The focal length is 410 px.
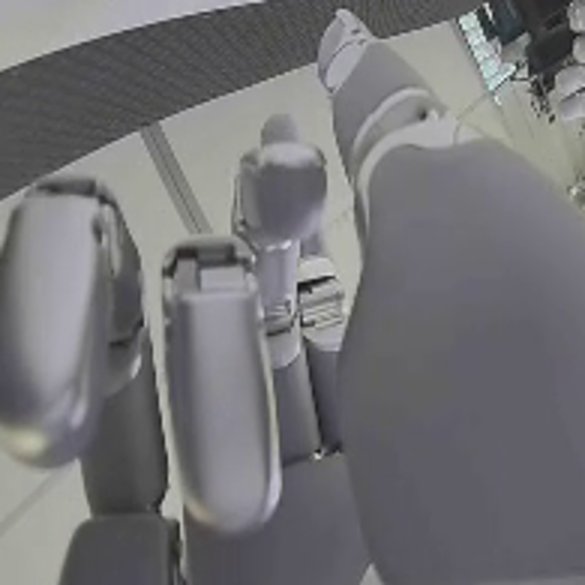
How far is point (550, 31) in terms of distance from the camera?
1.480 m

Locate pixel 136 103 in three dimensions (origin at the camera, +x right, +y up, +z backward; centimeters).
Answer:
(-10.7, 9.5, -25.3)

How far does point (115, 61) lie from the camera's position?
191 millimetres

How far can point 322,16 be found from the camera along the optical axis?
313mm

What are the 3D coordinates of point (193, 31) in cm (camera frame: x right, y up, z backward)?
(-6.2, 11.6, -21.4)

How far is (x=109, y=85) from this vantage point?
0.210m

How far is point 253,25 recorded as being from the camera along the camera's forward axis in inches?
10.03

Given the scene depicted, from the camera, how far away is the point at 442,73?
1238 millimetres

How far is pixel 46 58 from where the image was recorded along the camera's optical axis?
0.152m

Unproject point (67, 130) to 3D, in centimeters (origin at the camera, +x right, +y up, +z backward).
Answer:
(-13.7, 7.0, -22.0)

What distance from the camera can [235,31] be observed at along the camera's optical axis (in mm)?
246

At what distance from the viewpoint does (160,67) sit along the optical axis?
0.749 ft
